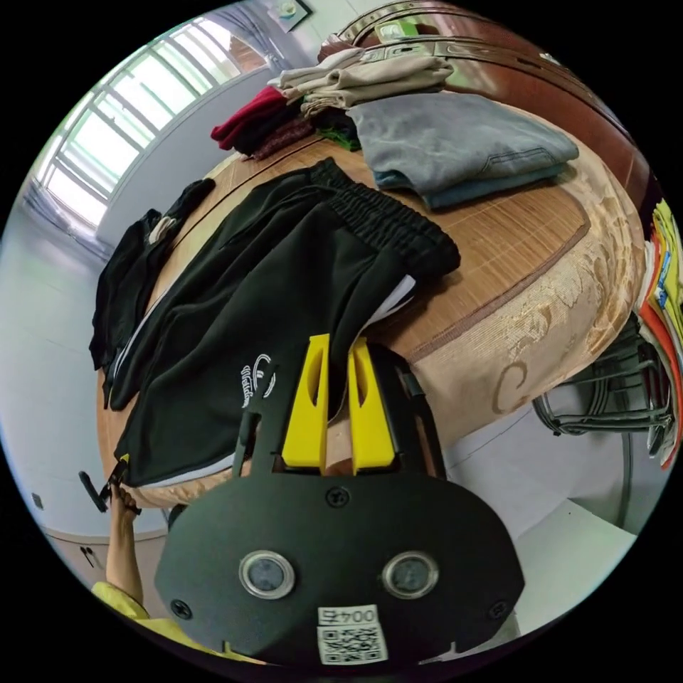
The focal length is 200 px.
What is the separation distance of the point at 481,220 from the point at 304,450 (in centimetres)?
25.7

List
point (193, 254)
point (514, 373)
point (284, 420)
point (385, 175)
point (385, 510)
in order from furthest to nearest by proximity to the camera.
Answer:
point (193, 254), point (385, 175), point (514, 373), point (284, 420), point (385, 510)

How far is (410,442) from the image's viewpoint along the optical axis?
6.3 centimetres

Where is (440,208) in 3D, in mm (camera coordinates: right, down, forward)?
(116, -158, 180)

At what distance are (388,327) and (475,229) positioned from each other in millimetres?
147

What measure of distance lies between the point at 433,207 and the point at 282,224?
0.577 ft

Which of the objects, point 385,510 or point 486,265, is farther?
point 486,265

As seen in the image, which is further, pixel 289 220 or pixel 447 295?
pixel 289 220

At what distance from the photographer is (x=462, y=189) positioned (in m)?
0.154

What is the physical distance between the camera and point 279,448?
0.062 metres

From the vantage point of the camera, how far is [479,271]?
14.4 centimetres

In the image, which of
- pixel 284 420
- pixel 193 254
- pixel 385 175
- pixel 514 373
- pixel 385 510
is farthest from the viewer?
pixel 193 254

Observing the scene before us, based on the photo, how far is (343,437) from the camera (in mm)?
147

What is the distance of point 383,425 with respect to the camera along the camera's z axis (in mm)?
70

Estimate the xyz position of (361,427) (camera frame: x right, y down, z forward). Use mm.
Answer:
(8, 31, 70)

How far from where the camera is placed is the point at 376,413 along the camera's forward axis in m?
0.074

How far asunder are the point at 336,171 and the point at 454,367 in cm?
29.1

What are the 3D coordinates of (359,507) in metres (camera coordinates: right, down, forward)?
(0.005, 0.042, 0.041)

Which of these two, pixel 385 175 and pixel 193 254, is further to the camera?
pixel 193 254

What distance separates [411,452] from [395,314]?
0.387ft

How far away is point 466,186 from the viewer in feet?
0.488

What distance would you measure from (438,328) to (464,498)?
0.125 meters

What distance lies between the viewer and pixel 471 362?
12.9 centimetres
